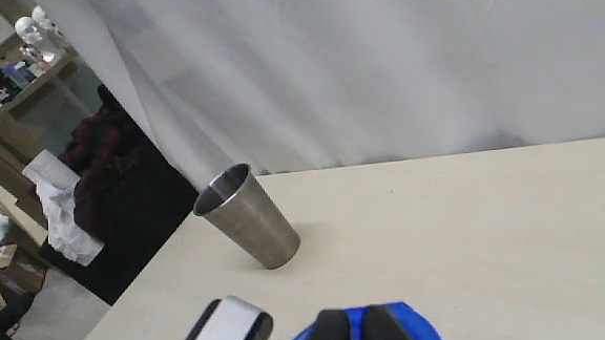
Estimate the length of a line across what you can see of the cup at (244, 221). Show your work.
Actual size ~ 13.9 cm
Opposite edges: (214, 179), (276, 266)
Apparent size = sqrt((276 - 214)**2 + (266 - 179)**2) = 107 px
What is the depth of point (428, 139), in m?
0.641
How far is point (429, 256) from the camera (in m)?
0.528
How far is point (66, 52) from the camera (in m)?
3.793
